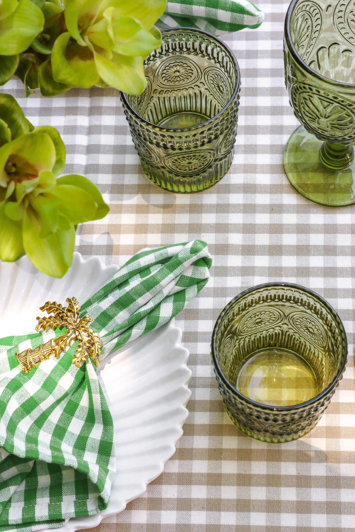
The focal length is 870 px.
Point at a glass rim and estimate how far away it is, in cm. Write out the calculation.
Location: (251, 400)
Opposite edges: (212, 333), (345, 363)
Span in the image = sqrt((345 - 212)**2 + (363 - 333)**2) = 136 px
True span ~ 8.6 cm
Distance from the camera = focal length * true span / span in the image = 870 * 8.6 / 136 = 55.0 cm
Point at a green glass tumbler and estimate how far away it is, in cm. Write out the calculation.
Location: (186, 111)
Opposite edges: (178, 190), (194, 29)
Span in the image = sqrt((194 - 178)**2 + (190 - 29)**2) = 162 px
True span ~ 12.3 cm
Distance from the camera = focal length * true span / span in the image = 870 * 12.3 / 162 = 66.1 cm
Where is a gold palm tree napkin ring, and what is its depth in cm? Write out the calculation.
Location: (65, 339)
Opposite edges: (17, 359), (91, 320)
Span in the image = sqrt((91 - 17)**2 + (359 - 320)**2) = 84 px
True span ~ 5.8 cm
Distance from the camera = focal length * true span / span in the image = 870 * 5.8 / 84 = 60.1 cm
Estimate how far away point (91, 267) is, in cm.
63.4
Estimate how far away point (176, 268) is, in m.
0.62
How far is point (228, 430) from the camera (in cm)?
61.2
